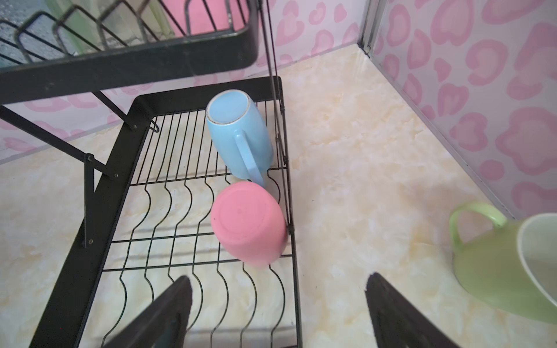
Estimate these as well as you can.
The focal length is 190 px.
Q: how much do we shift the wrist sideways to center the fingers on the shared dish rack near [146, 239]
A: 200 millimeters to the left
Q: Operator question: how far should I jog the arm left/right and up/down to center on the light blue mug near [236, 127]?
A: 49 millimeters to the left, 32 millimeters up
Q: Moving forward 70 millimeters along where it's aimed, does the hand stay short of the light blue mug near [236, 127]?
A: yes
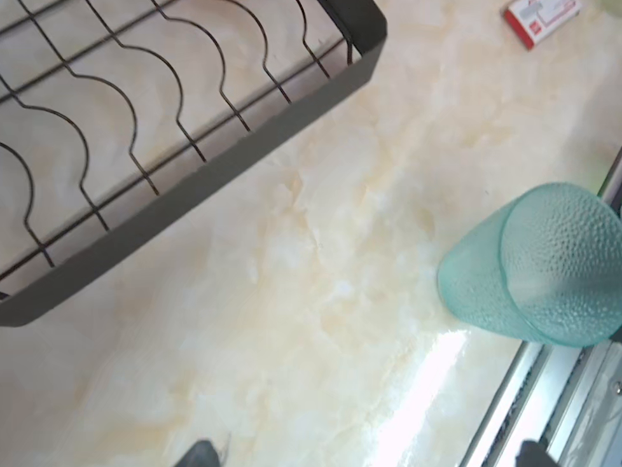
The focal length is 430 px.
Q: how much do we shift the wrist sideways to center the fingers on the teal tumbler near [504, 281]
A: 69 millimeters to the right
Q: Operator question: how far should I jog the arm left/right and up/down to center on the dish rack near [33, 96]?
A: 214 millimeters to the left, 31 millimeters up
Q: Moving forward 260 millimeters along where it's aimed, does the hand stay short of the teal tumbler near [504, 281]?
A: no
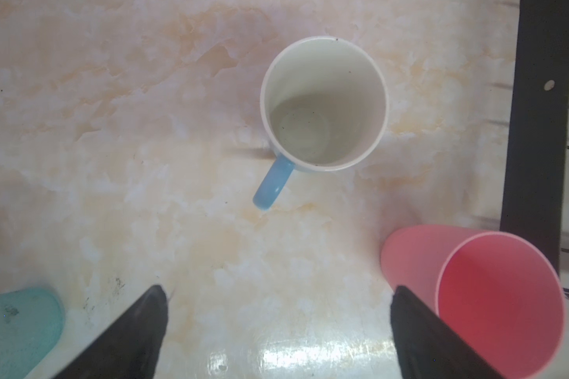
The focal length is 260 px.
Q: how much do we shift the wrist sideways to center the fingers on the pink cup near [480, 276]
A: 157 millimeters to the right
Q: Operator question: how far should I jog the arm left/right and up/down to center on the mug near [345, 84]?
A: 54 millimeters to the right, 37 millimeters up
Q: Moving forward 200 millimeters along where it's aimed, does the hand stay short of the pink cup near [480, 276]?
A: no
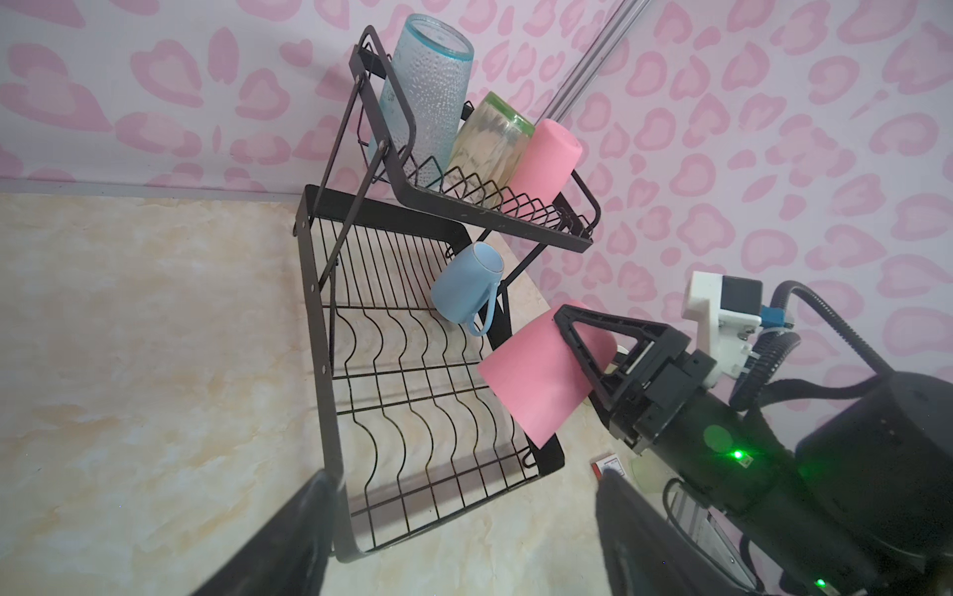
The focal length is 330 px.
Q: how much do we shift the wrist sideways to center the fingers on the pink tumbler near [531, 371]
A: 52 millimeters to the right
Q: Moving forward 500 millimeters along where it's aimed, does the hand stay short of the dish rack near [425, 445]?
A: no
